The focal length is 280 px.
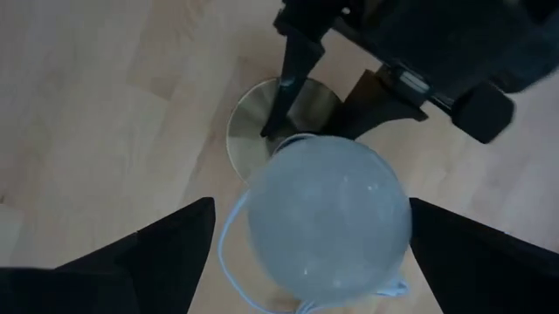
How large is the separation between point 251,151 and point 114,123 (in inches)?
5.67

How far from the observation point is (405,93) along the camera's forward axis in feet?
0.538

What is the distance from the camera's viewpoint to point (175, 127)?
27.2 centimetres

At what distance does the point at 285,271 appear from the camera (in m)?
0.095

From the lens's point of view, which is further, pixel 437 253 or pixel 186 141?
pixel 186 141

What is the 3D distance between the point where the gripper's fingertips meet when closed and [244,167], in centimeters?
11.7

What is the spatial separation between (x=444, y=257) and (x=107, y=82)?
0.939 ft

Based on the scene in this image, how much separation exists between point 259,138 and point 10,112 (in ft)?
0.757

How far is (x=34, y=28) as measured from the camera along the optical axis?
24.1cm

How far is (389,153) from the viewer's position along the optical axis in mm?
303

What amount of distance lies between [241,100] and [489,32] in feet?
0.500

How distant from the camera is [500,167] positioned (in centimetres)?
32.4

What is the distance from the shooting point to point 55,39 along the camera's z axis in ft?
0.802

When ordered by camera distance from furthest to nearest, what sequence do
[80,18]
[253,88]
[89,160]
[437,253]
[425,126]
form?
[425,126]
[89,160]
[80,18]
[253,88]
[437,253]

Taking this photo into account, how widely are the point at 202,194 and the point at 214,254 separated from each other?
67mm

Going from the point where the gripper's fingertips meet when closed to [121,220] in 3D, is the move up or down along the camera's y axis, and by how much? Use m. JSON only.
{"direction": "down", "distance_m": 0.043}

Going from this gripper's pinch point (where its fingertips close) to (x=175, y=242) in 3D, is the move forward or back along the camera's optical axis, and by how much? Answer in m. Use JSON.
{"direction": "back", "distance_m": 0.033}

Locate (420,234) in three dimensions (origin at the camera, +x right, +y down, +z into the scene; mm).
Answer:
(47, 25, 94)

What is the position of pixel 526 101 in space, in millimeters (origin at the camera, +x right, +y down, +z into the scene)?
(272, -63, 312)

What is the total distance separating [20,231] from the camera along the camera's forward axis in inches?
10.71

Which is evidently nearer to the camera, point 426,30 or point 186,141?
point 426,30

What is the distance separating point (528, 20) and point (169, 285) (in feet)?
0.422

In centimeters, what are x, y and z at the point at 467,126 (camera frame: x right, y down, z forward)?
(10.7, -1.8, 16.2)

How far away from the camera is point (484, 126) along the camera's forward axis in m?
0.162

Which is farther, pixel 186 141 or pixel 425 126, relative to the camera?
pixel 425 126

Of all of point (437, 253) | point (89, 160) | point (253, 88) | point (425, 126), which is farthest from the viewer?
point (425, 126)

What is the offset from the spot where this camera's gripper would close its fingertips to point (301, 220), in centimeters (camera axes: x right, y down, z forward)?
(-0.4, 0.1, -1.7)
